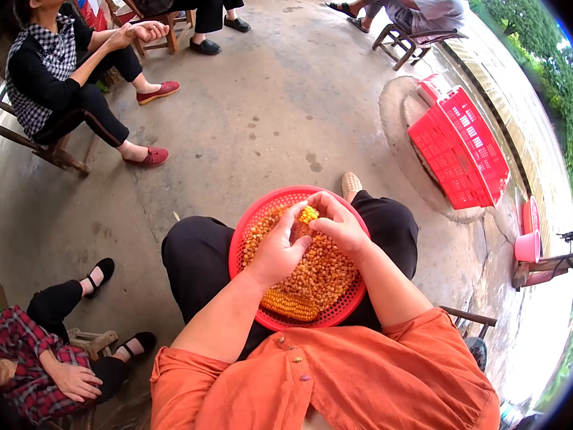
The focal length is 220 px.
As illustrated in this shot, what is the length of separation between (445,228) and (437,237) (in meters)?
0.093

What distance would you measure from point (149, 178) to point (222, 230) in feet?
2.039

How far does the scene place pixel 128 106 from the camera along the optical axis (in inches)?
33.03

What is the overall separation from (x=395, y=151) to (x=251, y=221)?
0.959 metres

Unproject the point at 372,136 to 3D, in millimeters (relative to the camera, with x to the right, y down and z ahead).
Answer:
(447, -399, 1026)

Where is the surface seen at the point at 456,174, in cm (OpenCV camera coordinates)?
(89.1, -20.1, 88.7)

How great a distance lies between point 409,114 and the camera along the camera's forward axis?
1.081m

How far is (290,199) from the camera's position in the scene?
0.475 metres

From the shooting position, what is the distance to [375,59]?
1225 millimetres

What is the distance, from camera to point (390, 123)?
3.519ft

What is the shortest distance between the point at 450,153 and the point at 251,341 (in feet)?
3.758

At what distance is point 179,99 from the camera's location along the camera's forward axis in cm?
90.8

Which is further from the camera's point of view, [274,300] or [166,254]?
[274,300]

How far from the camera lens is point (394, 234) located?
1.351 ft

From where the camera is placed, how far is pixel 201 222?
42.1 centimetres

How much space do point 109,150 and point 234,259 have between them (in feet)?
3.116

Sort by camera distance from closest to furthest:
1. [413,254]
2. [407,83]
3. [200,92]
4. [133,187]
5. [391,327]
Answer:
1. [391,327]
2. [413,254]
3. [133,187]
4. [200,92]
5. [407,83]

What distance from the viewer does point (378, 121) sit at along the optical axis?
106.7 centimetres

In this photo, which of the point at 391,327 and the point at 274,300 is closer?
the point at 391,327

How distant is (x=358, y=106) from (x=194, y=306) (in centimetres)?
118.9

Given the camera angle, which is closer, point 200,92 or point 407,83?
point 200,92

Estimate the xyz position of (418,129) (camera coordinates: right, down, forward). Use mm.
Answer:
(706, -445, 953)

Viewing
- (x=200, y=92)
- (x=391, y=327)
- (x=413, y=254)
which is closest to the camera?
(x=391, y=327)
